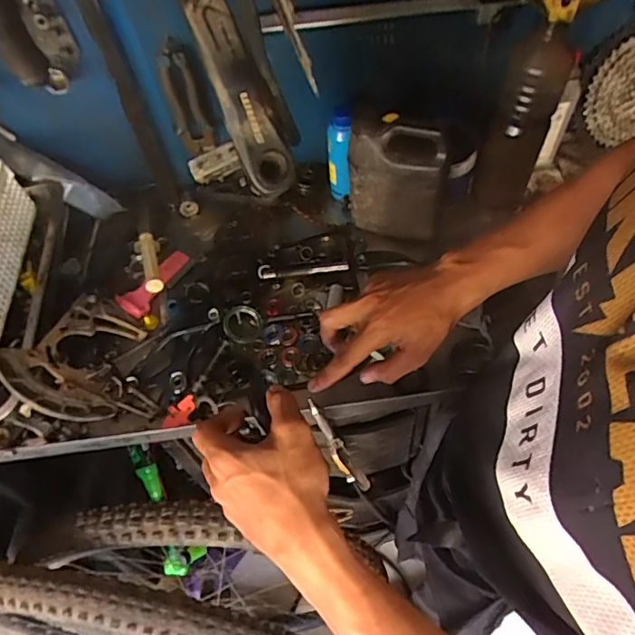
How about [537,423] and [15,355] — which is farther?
[15,355]

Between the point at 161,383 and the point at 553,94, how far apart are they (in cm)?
60.4

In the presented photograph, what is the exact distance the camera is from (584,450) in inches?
10.70

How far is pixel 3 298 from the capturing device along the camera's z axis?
0.653m

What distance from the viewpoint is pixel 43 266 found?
67.6 centimetres

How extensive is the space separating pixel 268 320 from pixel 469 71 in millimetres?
434

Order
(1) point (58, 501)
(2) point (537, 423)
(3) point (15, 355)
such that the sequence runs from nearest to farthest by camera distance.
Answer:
(2) point (537, 423)
(3) point (15, 355)
(1) point (58, 501)

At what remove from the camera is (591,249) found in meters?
0.308

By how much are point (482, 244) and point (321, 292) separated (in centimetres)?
26.7

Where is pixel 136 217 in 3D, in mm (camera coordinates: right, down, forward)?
(-291, -160, 831)

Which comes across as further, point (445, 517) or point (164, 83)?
point (164, 83)

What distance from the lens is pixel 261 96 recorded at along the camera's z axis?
0.461 meters

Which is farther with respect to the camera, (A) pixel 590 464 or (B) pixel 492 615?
(B) pixel 492 615

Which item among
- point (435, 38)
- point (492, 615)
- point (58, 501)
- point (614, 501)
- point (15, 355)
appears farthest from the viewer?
point (58, 501)

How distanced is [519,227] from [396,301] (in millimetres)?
138

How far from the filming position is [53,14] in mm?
653

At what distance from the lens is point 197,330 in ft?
2.213

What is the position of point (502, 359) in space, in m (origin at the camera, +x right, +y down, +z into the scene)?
(0.157, 0.036, 0.439)

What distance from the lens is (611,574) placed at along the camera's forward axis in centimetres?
25.9

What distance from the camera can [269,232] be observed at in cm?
81.5

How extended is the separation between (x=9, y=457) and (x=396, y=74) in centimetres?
68.6

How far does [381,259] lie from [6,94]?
23.37 inches

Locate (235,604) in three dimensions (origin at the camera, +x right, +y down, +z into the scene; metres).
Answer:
(-0.155, 0.544, 0.982)
